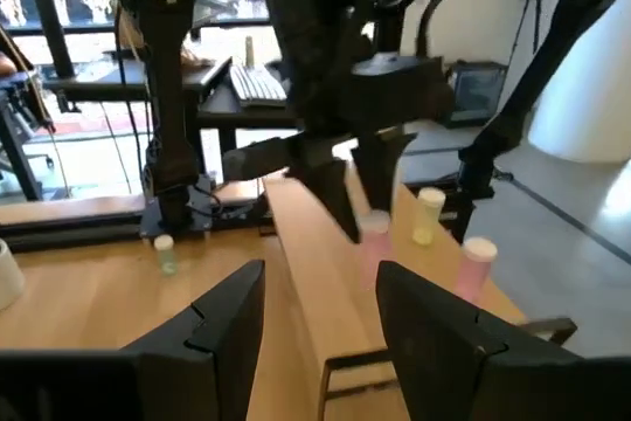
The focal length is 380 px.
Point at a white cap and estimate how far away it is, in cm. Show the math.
Location: (480, 250)
Edge pixels: (464, 250), (497, 250)
Apparent size = 497 - 464 = 33 px
Real size ≈ 2.7 cm
Depth = focal length · real size / apparent size = 380 · 2.7 / 33 = 31.1 cm
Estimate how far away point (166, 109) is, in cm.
54.2
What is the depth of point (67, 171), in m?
2.626
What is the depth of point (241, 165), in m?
0.234
